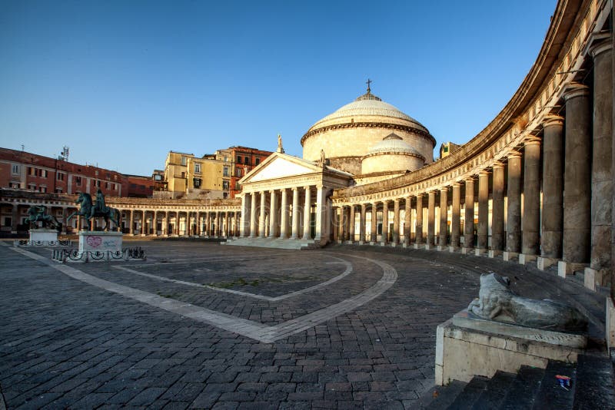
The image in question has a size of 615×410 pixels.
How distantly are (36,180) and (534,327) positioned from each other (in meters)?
75.8

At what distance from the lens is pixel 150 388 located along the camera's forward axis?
4.15 meters

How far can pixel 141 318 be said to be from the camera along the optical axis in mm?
7223

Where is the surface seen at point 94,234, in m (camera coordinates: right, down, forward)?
(-12.81, 1.78, 19.78)

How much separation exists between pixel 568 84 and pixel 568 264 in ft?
15.7

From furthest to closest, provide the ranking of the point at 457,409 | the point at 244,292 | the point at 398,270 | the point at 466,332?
1. the point at 398,270
2. the point at 244,292
3. the point at 466,332
4. the point at 457,409

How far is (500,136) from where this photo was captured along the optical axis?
1584cm

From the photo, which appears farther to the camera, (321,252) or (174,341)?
(321,252)

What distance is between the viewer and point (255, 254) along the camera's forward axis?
2755cm

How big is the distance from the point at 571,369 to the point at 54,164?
78.3 metres

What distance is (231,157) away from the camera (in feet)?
250

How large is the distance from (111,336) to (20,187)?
68795 millimetres

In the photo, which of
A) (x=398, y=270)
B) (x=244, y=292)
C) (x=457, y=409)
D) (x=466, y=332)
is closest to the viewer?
(x=457, y=409)

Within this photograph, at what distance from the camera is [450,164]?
2191 centimetres

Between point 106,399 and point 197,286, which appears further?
point 197,286

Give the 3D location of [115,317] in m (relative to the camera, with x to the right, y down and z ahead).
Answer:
(-4.22, 2.48, 7.23)

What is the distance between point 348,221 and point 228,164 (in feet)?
137

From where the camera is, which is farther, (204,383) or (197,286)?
(197,286)

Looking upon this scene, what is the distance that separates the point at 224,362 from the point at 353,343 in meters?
2.22

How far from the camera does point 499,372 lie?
3.82 metres

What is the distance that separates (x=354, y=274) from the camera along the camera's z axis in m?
14.9

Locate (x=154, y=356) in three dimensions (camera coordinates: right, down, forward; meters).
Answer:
(-2.39, 2.37, 5.12)

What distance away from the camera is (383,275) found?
1464 cm
